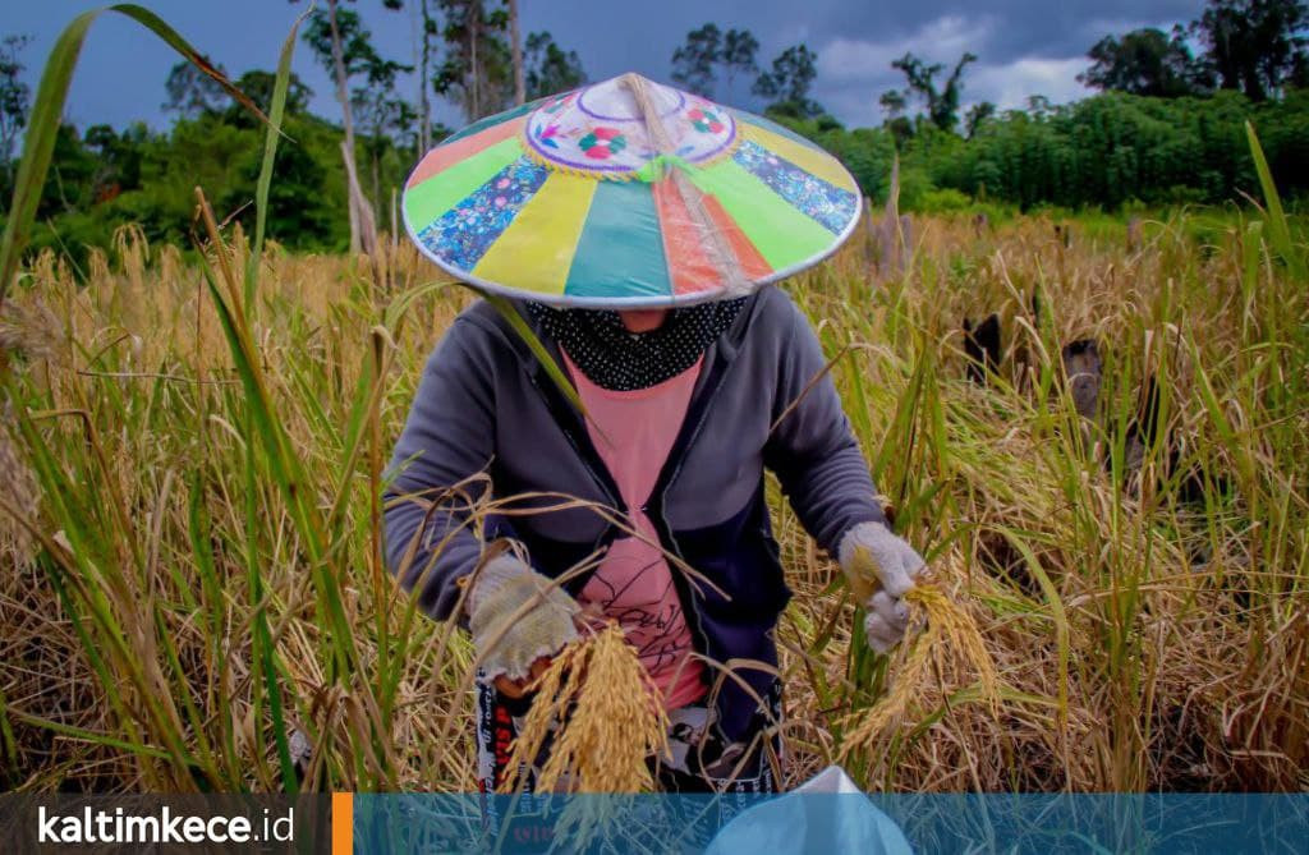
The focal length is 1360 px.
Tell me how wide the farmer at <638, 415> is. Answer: ~1.7ft
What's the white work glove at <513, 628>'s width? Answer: ~0.4ft
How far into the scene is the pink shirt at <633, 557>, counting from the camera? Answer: ~5.4ft
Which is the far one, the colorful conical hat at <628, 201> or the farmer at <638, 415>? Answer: the farmer
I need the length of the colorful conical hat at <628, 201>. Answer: ~1.5ft
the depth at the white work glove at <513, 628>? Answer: ~4.4ft
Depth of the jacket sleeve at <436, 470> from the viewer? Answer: ~5.2ft
